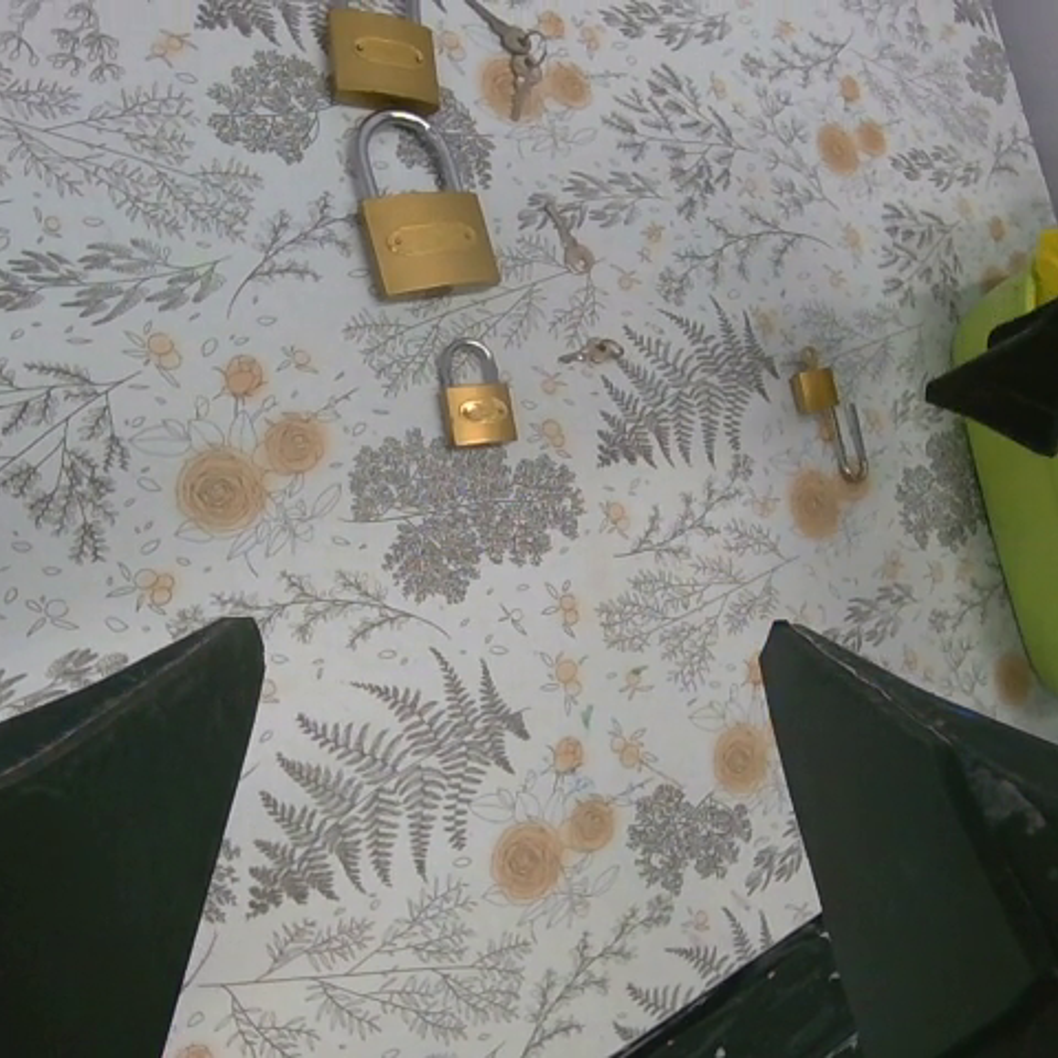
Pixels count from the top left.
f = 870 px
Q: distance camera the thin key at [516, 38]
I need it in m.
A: 0.500 metres
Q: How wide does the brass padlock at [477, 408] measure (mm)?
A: 35 millimetres
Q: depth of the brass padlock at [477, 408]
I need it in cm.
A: 44.7 centimetres
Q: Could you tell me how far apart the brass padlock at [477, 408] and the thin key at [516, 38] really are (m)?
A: 0.232 metres
